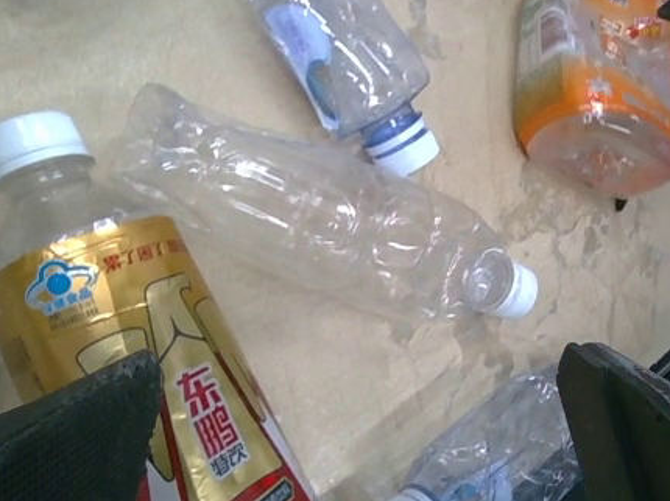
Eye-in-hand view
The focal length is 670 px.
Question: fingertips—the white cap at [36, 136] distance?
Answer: The fingertips are 0.14 m from the white cap at [36, 136].

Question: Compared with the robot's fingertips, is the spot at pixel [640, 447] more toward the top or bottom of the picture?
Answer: The spot at pixel [640, 447] is nearer the bottom of the picture than the robot's fingertips.

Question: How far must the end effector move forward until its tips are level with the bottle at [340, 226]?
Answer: Approx. 0.10 m.

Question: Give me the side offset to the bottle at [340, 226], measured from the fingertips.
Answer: About 0.02 m to the left.

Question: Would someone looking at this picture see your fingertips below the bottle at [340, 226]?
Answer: Yes.

